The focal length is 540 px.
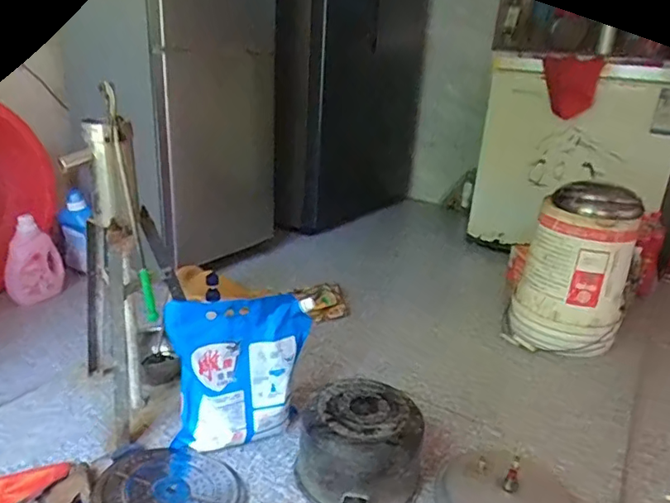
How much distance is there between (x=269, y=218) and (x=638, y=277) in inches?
56.99

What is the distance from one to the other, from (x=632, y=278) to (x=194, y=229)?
1.827 m

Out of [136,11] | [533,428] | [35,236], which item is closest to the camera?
[533,428]

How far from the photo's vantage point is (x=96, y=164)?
1019 mm

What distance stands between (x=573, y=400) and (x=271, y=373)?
80.9cm

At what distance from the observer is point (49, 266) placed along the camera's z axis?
5.523 ft

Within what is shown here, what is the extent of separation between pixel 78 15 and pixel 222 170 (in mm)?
858

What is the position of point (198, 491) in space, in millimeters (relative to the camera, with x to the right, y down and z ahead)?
(-256, 448, 1017)

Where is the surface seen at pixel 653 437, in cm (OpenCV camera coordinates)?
(77.7, 45.3, 132.6)

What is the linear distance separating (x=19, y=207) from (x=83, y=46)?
531 millimetres

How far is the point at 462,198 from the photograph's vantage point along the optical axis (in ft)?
8.732

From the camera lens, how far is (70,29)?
152.4 cm

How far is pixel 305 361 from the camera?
4.605 feet

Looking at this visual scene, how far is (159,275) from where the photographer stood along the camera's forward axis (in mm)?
1194

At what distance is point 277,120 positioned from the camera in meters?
1.940

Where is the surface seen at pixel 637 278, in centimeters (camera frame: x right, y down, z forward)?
(109.6, 9.7, 196.9)

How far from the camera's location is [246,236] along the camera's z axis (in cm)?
244.8

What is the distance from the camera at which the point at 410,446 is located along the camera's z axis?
994 millimetres

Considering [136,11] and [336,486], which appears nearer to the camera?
[336,486]

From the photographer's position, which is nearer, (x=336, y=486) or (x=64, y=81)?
(x=336, y=486)

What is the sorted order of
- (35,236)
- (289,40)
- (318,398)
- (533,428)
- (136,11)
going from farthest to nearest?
(289,40)
(35,236)
(136,11)
(533,428)
(318,398)

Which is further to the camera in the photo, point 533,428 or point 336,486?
point 533,428

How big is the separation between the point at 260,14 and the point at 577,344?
1392 millimetres
